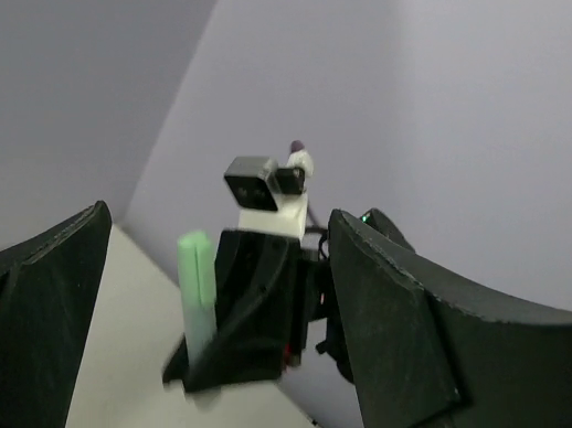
How big is the mint green pen at 196,248 along its longest side? Round it.
=> 8cm
width of the mint green pen at 196,248? Round it.
=> 2cm
Estimate depth: the mint green pen at 196,248. Round it.
=> 26cm
